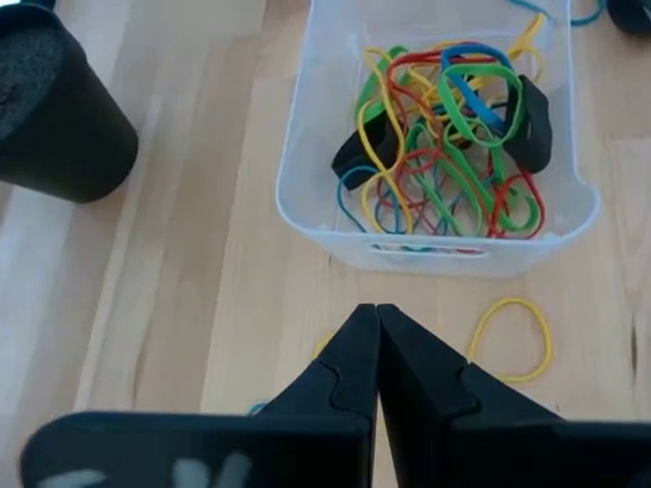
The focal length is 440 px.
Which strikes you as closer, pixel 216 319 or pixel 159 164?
pixel 216 319

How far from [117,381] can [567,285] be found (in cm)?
28.3

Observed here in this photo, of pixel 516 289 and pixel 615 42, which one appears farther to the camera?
pixel 615 42

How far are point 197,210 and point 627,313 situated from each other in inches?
10.75

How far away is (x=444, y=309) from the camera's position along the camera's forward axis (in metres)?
0.252

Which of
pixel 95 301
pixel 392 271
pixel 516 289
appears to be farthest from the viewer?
pixel 95 301

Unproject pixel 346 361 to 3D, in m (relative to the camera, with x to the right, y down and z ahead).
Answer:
(0.004, 0.020, 0.074)

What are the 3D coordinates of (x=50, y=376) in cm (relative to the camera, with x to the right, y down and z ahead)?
(-19.2, 9.3, 30.1)

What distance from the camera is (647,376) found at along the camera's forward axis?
21.6cm

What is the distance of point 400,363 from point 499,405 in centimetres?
2.1

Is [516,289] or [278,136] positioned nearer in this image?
[516,289]

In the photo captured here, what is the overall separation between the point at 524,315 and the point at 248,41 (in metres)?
0.296

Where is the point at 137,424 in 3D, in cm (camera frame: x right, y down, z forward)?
(-1.5, 1.5, 3.5)

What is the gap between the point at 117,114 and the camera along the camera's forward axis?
0.327 metres

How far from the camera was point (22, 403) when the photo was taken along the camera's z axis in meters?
0.300

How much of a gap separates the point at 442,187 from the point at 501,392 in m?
0.216

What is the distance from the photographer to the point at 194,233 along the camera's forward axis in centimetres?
31.2

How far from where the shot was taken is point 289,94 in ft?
1.096

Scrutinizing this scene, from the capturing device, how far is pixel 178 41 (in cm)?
38.6

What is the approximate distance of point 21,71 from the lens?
29.1cm

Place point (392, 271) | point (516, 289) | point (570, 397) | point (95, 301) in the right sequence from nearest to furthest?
point (570, 397)
point (516, 289)
point (392, 271)
point (95, 301)

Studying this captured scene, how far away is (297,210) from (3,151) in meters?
0.181

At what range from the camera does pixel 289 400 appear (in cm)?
6.1
